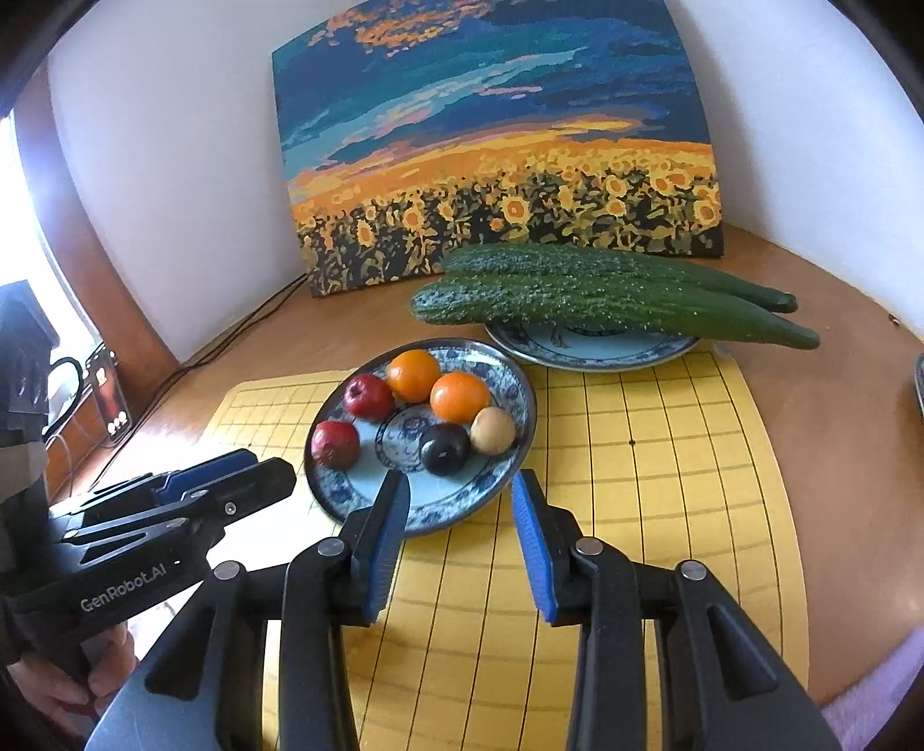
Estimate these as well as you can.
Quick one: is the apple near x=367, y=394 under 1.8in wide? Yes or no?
yes
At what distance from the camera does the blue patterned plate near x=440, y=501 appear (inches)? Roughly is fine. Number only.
7
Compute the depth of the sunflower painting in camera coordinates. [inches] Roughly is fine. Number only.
12
